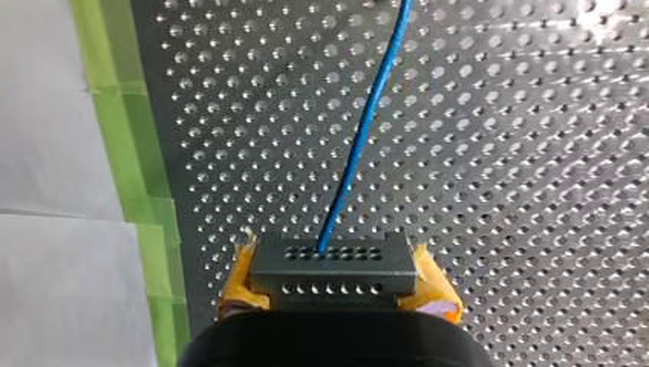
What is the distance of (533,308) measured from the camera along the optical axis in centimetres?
41.0

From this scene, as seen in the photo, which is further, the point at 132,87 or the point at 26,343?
the point at 26,343

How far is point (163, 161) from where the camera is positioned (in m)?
0.40

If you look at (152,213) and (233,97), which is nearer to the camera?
(233,97)

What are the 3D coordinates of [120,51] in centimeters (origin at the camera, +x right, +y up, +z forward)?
(-16.5, 11.6, 37.1)

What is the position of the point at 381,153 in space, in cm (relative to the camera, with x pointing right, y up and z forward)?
(4.5, 3.5, 37.6)

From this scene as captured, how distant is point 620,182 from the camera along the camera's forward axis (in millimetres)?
360

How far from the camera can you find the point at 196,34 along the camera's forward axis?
358 millimetres

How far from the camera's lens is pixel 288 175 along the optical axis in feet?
1.29

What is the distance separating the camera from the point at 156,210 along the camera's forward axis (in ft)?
1.39

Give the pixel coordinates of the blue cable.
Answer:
(366,130)

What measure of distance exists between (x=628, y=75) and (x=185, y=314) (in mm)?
434

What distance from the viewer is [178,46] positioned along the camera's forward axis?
363mm

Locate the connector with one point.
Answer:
[335, 263]

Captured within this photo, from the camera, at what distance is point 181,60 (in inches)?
14.54

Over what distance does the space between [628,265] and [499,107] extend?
0.18 meters

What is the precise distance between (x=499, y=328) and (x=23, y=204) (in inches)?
18.26

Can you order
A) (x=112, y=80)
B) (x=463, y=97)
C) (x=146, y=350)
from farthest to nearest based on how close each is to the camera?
(x=146, y=350) > (x=112, y=80) > (x=463, y=97)

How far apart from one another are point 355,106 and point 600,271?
0.25m
